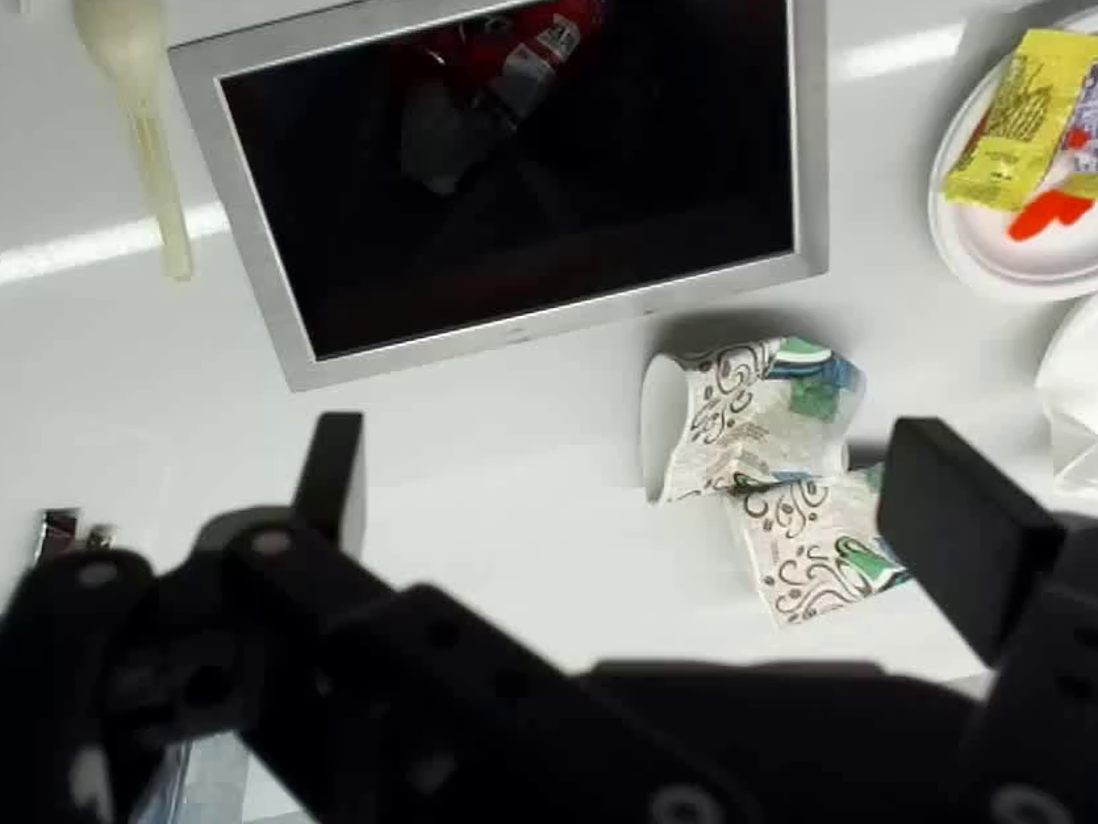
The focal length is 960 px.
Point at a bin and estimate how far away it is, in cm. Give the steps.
Location: (808, 87)
Edges: (232, 229), (826, 79)
Span in the image = √((826 − 232)² + (229 − 79)²) = 613 px
Real span ≈ 28.8 cm
Depth = focal length × real span ÷ span in the image = 960 × 28.8 ÷ 613 = 45.1 cm
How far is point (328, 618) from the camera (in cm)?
9.6
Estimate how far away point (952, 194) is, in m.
0.463
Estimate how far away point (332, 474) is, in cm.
13.5
